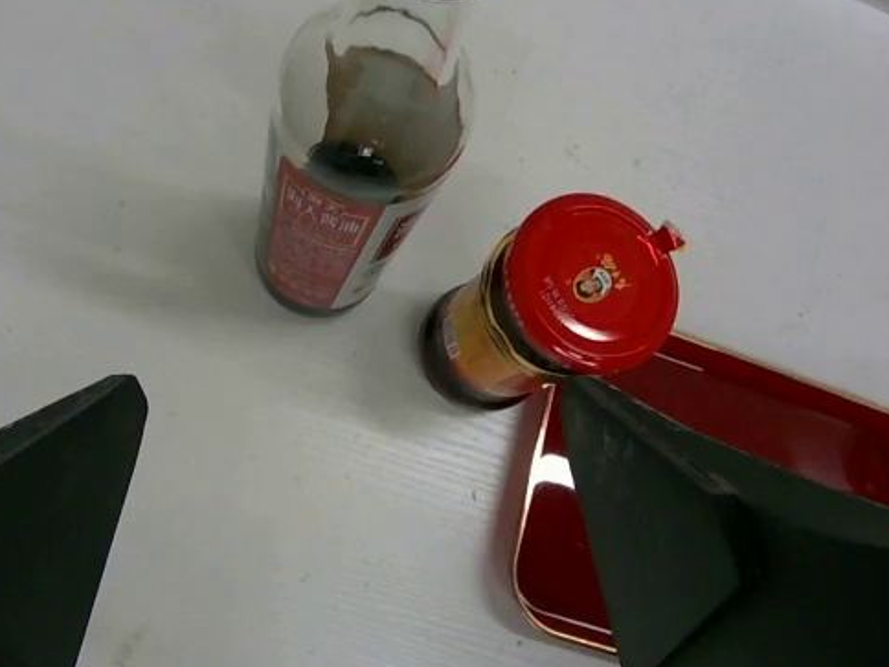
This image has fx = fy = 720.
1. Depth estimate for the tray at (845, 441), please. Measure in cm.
around 41.2 centimeters
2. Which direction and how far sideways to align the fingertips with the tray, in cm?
right by 28.0 centimeters
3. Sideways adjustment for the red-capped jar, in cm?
right by 7.6 centimeters
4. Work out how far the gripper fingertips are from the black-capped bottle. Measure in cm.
around 9.0 centimeters
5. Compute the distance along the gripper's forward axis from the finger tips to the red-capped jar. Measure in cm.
around 8.1 centimeters
